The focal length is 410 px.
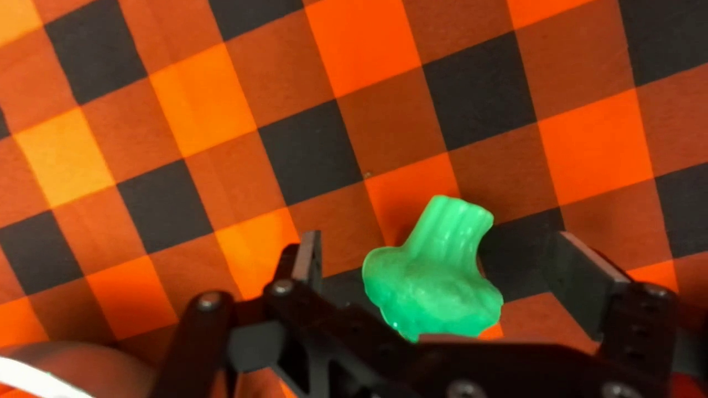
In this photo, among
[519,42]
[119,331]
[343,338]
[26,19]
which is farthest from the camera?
[119,331]

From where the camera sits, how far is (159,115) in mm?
202

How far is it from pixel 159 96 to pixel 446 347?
0.179 meters

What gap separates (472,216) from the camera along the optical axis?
17.0 centimetres

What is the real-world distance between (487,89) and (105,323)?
9.43 inches

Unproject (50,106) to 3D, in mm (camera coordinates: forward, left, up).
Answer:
(207, 155, 48)

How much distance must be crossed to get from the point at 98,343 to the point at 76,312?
22mm

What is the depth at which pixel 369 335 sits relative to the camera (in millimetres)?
90

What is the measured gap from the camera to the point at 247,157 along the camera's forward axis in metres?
0.202

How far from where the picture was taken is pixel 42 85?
20.5 cm

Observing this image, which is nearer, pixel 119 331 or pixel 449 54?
pixel 449 54

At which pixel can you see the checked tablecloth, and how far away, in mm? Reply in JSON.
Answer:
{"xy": [381, 44], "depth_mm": 181}

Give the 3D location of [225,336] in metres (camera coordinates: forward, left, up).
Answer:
(0.095, 0.030, -0.032)

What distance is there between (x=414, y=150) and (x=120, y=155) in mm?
149

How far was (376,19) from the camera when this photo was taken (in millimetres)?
180

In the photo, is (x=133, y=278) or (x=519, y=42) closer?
(x=519, y=42)

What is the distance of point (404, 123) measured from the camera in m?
0.185

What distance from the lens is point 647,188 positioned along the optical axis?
18.2 centimetres
